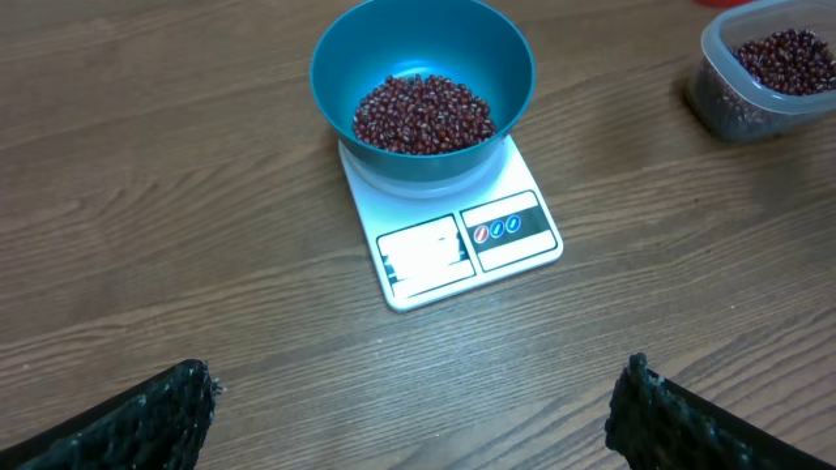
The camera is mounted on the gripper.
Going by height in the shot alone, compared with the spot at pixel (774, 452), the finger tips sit higher.
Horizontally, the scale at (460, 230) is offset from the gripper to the right.
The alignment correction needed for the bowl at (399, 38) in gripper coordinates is 1.8 cm left and 6.4 cm up.
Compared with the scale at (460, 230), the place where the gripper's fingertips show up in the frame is lower.
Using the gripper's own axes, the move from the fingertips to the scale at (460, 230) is 3.4 cm right, 7.8 cm down and 24.5 cm forward.
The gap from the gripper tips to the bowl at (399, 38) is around 34.7 cm.
